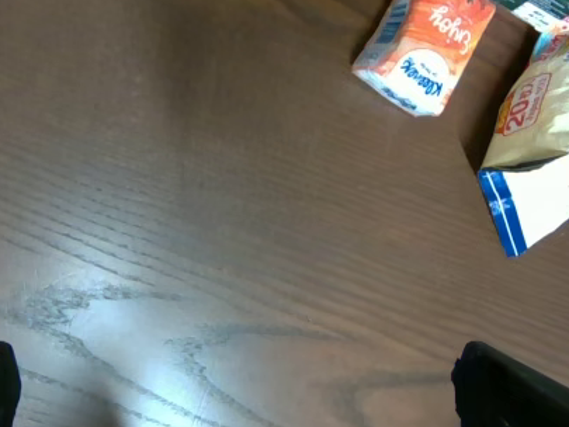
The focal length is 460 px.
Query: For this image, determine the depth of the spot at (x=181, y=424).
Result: 292 mm
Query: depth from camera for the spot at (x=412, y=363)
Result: 329 mm
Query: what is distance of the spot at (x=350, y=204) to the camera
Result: 297 mm
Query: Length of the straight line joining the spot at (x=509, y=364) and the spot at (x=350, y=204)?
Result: 215 mm
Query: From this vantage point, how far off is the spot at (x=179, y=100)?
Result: 259 mm
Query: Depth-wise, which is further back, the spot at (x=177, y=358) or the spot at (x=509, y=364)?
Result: the spot at (x=177, y=358)
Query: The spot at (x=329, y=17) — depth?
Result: 275 mm
